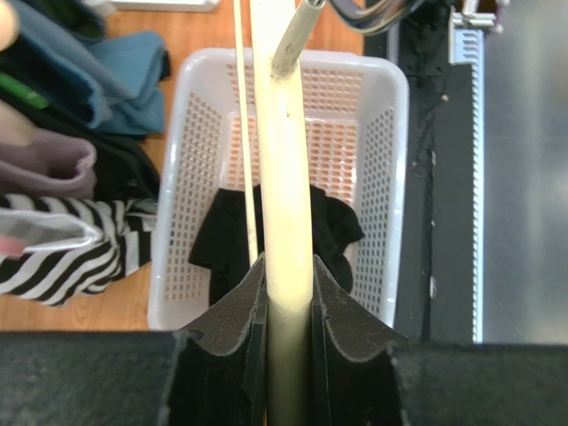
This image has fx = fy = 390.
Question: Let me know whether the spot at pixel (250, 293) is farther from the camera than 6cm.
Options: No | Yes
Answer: Yes

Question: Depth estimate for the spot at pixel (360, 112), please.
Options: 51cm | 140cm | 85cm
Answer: 51cm

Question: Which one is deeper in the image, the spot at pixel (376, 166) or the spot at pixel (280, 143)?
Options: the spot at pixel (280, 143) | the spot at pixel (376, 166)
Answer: the spot at pixel (376, 166)

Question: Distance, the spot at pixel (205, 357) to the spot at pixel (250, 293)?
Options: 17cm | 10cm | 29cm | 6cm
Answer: 6cm

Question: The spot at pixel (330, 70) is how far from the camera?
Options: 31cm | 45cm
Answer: 45cm

